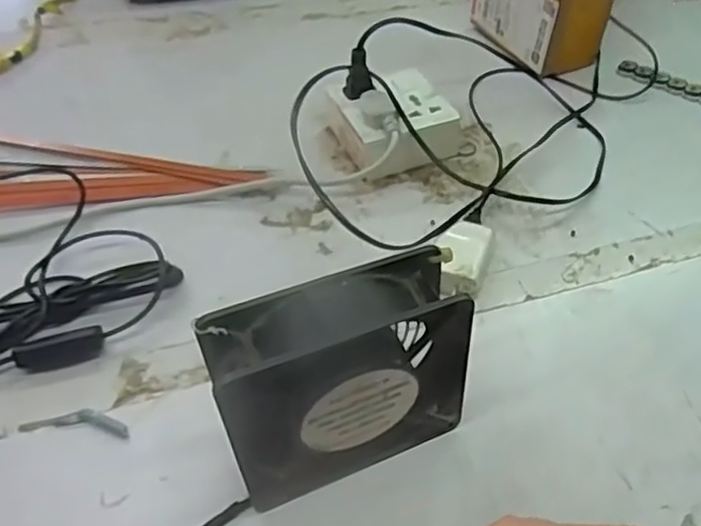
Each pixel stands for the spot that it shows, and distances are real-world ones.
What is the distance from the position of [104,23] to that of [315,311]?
537 mm

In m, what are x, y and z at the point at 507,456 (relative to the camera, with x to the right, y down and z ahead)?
(0.091, 0.111, 0.371)

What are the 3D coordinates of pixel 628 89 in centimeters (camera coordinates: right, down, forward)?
(27.8, -17.4, 62.2)

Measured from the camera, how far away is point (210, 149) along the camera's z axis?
1.950 ft

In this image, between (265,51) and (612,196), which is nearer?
(612,196)

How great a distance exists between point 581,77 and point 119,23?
1.552ft

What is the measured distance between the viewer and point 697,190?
520mm

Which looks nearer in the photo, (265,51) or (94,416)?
(94,416)

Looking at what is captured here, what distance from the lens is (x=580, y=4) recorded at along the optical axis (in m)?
0.599

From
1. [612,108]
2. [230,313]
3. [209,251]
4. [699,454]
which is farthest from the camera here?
[612,108]

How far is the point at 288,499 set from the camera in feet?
1.153

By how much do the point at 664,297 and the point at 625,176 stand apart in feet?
0.455

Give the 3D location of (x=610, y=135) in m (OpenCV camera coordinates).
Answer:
(0.240, -0.118, 0.576)

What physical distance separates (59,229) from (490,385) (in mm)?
324

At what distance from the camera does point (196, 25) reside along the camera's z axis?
730mm

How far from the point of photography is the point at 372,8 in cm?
75.0

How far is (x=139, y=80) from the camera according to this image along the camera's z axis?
2.181 feet

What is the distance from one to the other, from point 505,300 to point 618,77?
326mm

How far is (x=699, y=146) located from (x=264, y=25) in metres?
0.461

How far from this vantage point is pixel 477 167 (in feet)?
1.821

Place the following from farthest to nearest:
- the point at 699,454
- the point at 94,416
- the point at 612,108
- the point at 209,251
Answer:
the point at 612,108 → the point at 209,251 → the point at 94,416 → the point at 699,454

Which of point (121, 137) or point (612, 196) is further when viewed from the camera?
point (121, 137)

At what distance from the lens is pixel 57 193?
1.783ft
